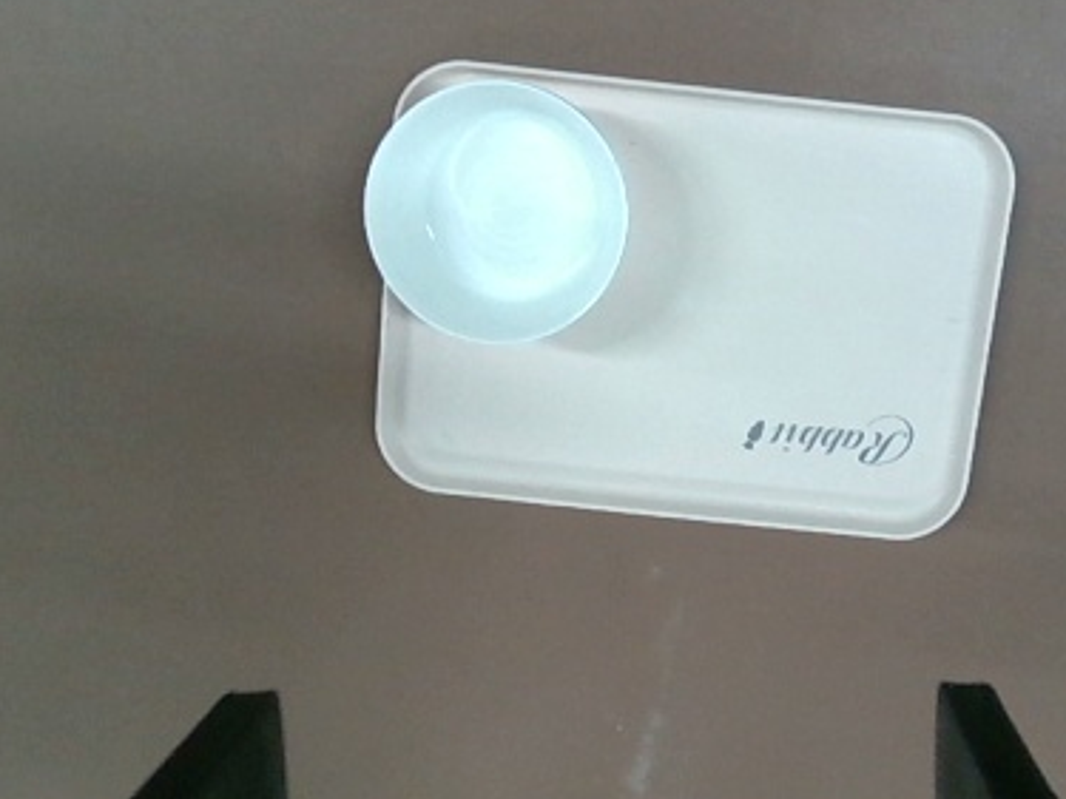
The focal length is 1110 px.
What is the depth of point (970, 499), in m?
0.58
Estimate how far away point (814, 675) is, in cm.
60.0
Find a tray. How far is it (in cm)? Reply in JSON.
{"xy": [774, 365], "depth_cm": 56.7}
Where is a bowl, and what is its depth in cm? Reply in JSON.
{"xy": [496, 191], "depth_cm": 53.9}
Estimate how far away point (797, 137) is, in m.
0.55
